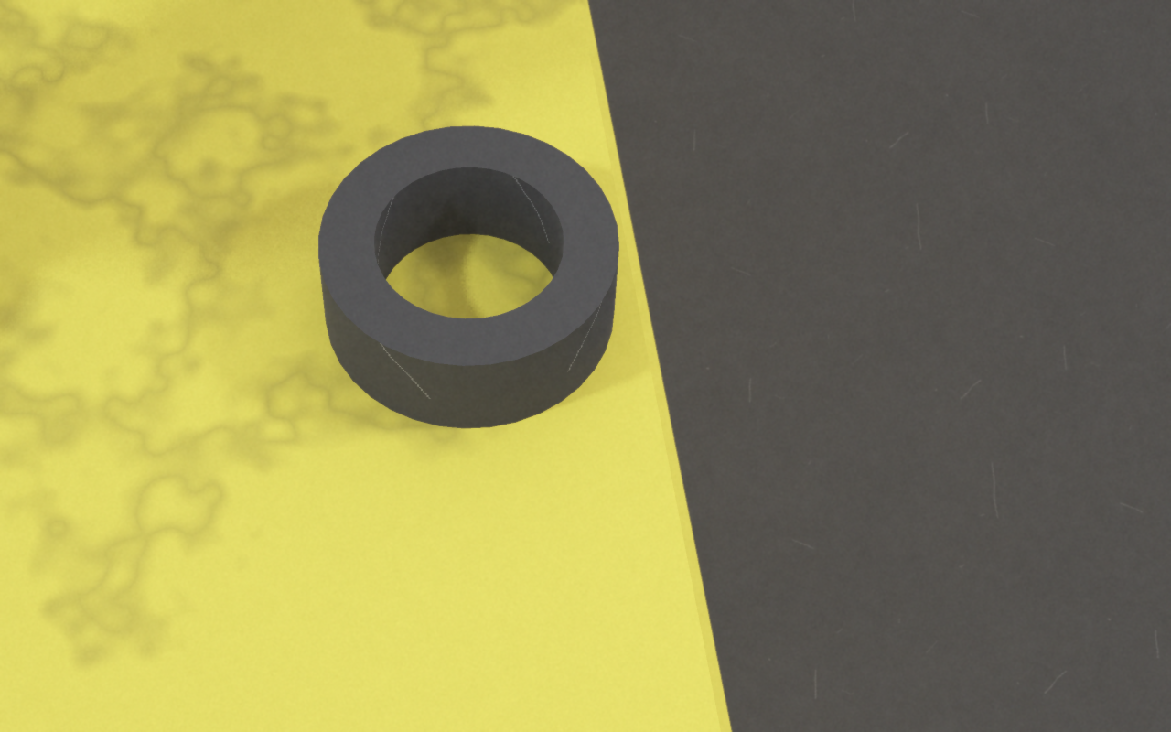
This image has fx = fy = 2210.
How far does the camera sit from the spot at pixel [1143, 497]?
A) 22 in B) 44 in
B

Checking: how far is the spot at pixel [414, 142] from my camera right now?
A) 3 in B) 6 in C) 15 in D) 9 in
C

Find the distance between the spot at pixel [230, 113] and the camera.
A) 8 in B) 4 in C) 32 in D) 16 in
D

